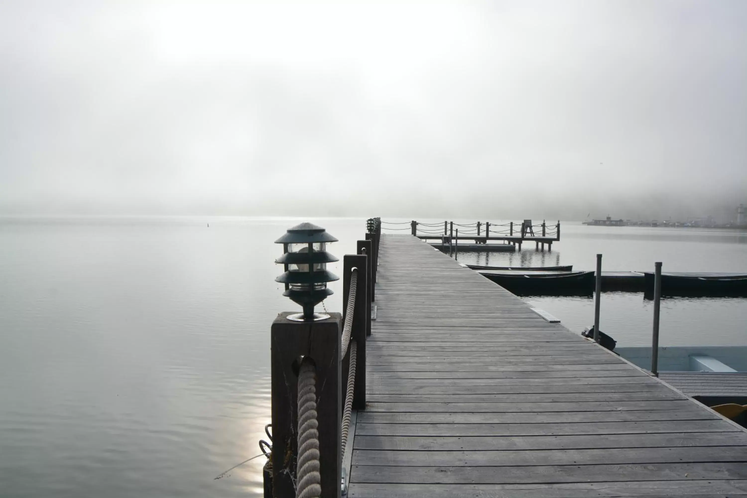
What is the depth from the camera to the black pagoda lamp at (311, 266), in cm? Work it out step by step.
Opposite edges: (305, 222), (308, 321)
True size across the line of sight ≈ 30.5 cm
Apparent size = √((308 - 305)² + (321 - 222)²) = 99 px
Focal length ≈ 490 px
Distance = focal length × true size / apparent size = 490 × 30.5 / 99 = 151.0 cm
